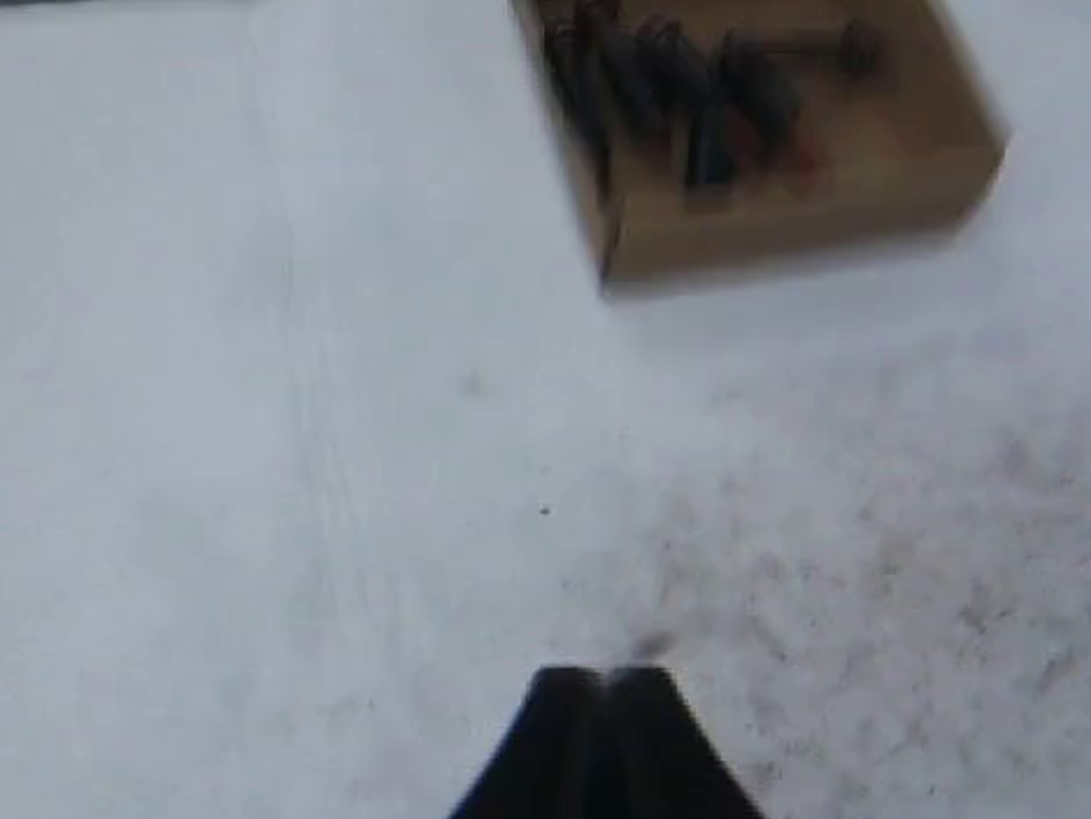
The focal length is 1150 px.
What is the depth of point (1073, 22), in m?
0.54
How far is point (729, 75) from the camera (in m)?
0.48
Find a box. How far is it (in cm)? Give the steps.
Position in the image: (810, 219)
Opposite edges: (557, 107), (956, 36)
Size in pixels = sqrt((956 - 557)**2 + (107 - 36)**2) = 405 px
Actual size ~ 16.1 cm
Depth = focal length * actual size / size in pixels = 1150 * 16.1 / 405 = 45.7 cm
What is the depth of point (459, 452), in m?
0.41
